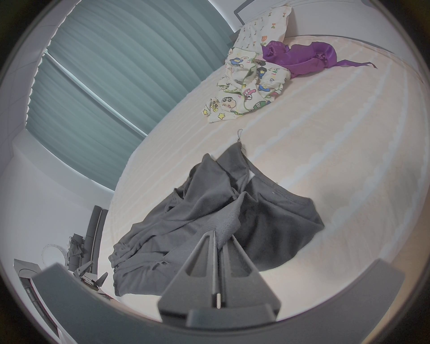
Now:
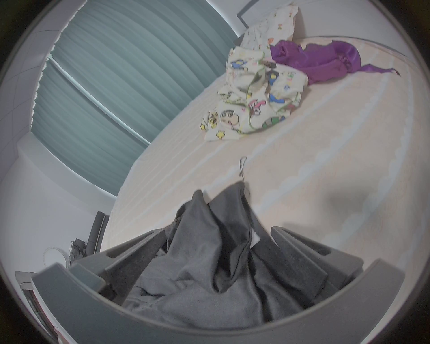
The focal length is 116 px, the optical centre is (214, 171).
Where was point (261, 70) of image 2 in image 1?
[253, 67]
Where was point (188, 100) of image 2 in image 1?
[184, 93]
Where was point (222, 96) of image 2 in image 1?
[221, 87]
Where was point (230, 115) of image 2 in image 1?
[229, 101]
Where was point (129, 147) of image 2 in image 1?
[126, 140]
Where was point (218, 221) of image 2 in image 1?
[224, 169]
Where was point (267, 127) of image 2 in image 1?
[257, 108]
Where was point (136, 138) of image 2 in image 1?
[133, 130]
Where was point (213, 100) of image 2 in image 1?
[212, 91]
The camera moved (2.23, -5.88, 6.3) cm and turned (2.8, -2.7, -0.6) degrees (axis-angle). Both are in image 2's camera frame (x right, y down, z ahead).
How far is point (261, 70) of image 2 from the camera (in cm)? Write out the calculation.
In image 1: (253, 67)
Lens distortion: too large to triangulate
Estimated depth ≈ 15.8 cm
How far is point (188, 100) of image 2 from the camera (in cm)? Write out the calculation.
In image 1: (184, 93)
Lens distortion: too large to triangulate
Estimated depth ≈ 129.4 cm
